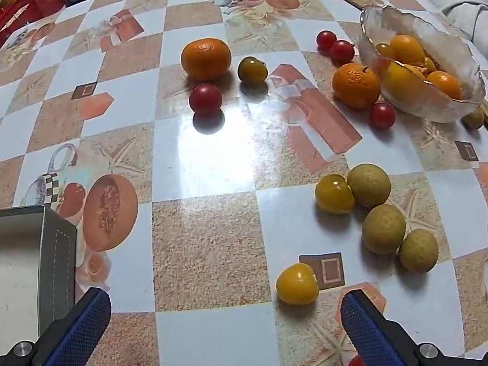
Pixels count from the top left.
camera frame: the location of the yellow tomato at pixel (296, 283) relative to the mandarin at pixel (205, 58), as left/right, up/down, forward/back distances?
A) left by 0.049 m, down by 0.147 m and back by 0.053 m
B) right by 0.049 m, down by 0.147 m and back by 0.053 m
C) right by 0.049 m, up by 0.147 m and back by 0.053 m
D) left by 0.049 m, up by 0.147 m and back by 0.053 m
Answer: B) right by 0.049 m, down by 0.147 m and back by 0.053 m
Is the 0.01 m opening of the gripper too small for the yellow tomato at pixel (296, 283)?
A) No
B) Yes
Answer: B) Yes
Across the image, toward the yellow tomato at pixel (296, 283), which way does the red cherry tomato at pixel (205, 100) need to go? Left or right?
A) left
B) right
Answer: B) right
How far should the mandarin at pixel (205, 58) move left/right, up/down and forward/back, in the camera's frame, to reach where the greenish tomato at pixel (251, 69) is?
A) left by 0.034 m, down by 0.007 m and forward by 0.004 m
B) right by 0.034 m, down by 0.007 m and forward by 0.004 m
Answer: B) right by 0.034 m, down by 0.007 m and forward by 0.004 m
